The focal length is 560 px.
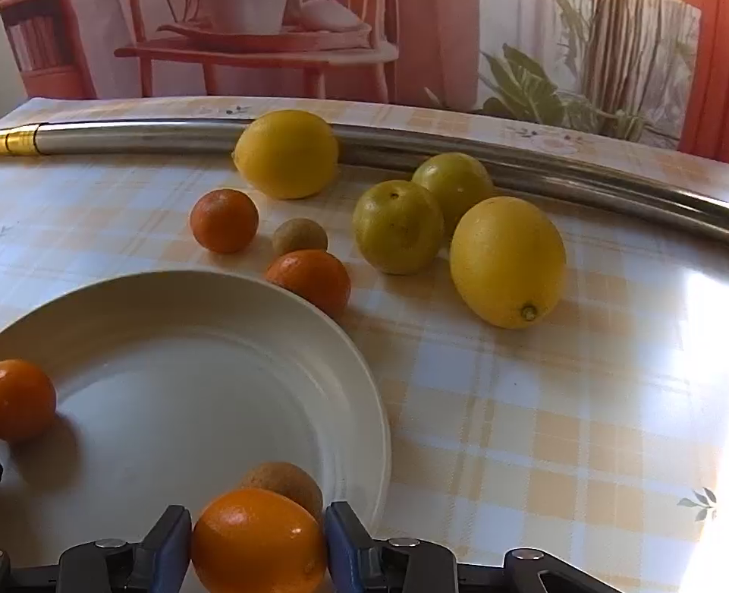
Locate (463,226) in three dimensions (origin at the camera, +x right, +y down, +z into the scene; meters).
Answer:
(0.046, -0.032, 0.258)

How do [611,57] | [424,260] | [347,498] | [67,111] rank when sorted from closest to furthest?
1. [347,498]
2. [424,260]
3. [67,111]
4. [611,57]

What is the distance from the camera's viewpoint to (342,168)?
15.09 inches

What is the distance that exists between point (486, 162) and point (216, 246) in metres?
0.177

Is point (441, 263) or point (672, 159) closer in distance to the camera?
point (441, 263)

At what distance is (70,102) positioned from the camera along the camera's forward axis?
0.573 m

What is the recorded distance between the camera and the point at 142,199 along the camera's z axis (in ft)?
1.204

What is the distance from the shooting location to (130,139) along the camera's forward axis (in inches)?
16.16

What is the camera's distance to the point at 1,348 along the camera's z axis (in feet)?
0.738

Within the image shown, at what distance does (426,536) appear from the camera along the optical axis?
0.622ft

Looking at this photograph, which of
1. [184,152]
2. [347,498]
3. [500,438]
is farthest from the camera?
[184,152]

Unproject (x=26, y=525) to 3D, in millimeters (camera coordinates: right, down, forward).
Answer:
(-131, 87, 181)

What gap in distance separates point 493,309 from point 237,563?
0.543 feet

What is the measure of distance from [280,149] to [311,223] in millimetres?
63

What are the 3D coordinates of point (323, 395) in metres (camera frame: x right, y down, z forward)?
(-0.016, 0.039, 0.219)

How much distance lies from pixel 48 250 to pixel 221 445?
209 millimetres

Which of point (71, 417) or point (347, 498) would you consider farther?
point (71, 417)

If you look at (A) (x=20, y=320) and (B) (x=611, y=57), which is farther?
(B) (x=611, y=57)

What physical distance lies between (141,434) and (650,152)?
44.6cm

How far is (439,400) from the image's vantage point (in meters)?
0.236

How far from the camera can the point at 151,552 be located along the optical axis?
0.092 meters

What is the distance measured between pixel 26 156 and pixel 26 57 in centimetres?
63.5

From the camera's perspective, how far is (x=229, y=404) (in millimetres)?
226
